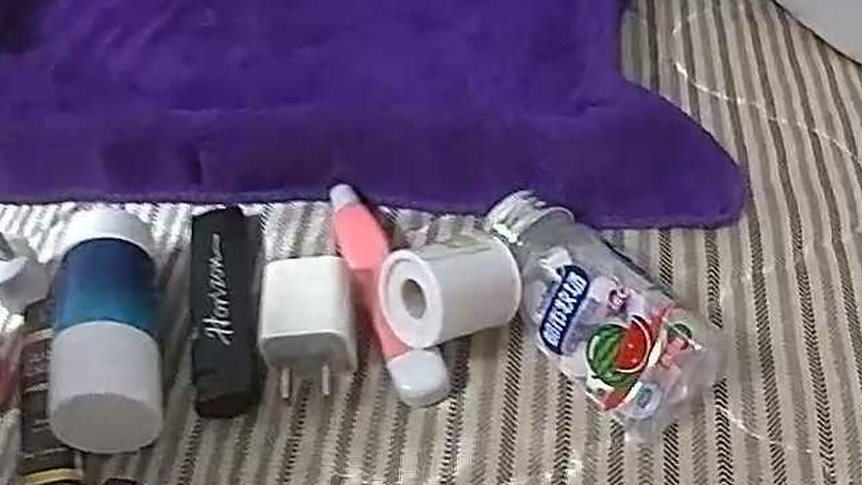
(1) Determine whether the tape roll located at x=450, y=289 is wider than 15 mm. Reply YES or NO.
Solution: YES.
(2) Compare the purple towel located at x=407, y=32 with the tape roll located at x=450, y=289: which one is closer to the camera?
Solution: The tape roll.
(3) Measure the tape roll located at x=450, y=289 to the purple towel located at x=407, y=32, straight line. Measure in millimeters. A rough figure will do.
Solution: 163 mm.
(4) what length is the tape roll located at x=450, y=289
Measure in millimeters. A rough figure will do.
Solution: 42 mm.
